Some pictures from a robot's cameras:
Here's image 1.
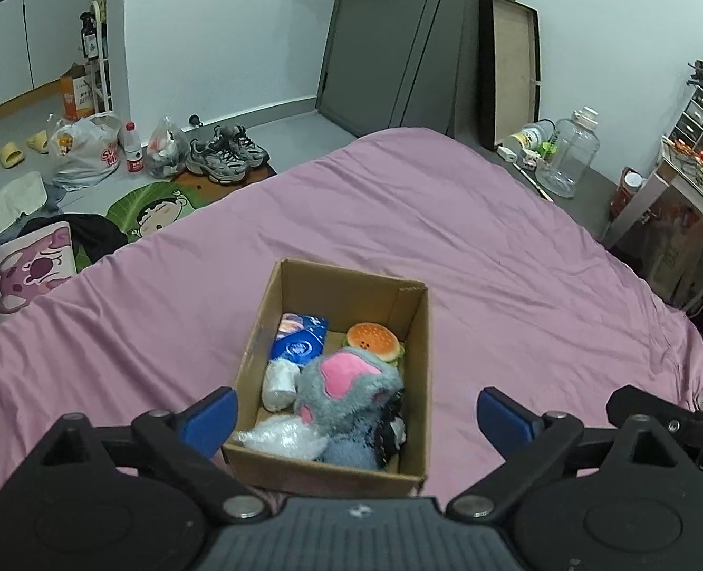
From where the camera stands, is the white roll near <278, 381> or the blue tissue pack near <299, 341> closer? the white roll
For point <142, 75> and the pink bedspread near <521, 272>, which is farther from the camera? point <142, 75>
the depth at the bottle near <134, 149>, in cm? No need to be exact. about 119 cm
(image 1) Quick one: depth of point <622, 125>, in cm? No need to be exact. about 91 cm
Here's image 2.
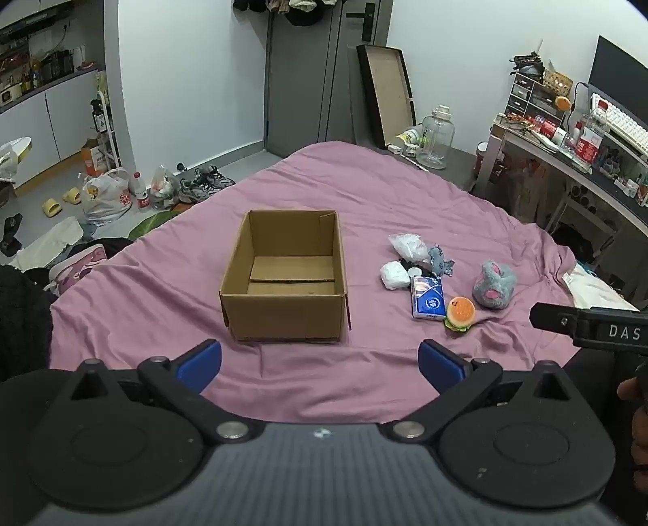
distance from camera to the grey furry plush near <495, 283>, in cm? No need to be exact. about 46 cm
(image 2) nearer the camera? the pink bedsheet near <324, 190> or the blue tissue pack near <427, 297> the blue tissue pack
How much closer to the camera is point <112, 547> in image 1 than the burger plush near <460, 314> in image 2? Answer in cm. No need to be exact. 40 cm
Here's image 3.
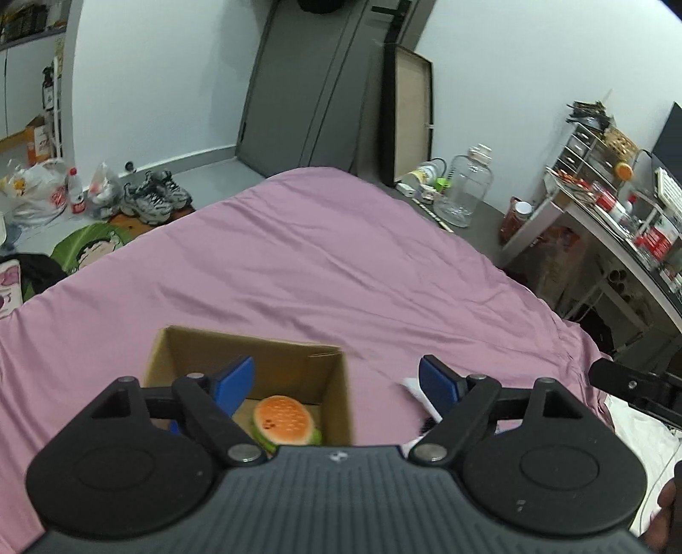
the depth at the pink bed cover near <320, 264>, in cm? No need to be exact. about 47 cm
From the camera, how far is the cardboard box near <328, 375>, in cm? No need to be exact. about 27 cm
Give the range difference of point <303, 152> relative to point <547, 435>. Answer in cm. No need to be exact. about 134 cm
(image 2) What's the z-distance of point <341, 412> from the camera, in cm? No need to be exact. about 35 cm
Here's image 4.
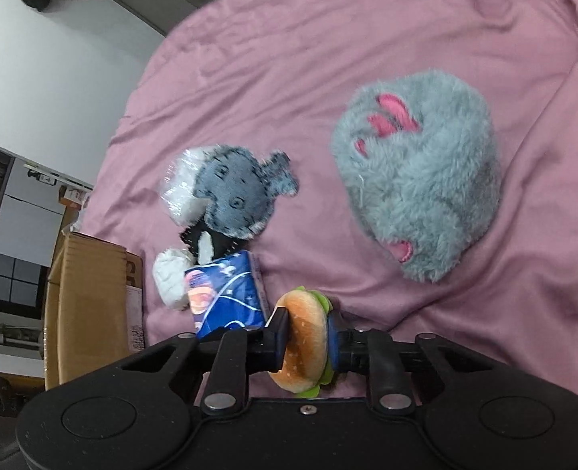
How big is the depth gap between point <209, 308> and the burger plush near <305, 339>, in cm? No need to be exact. about 7 cm
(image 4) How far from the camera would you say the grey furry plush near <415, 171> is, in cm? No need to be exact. about 11 cm
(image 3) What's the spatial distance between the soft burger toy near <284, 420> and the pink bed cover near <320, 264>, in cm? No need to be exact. about 26 cm
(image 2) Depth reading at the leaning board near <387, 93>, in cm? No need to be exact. about 104 cm
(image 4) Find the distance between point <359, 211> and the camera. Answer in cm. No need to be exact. about 13 cm
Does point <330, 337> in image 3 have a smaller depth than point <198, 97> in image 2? yes
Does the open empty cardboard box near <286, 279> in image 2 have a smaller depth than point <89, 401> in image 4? no
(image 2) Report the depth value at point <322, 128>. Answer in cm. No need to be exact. about 159 cm
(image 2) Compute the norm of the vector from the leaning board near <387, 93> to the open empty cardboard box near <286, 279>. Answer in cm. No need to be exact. about 96 cm
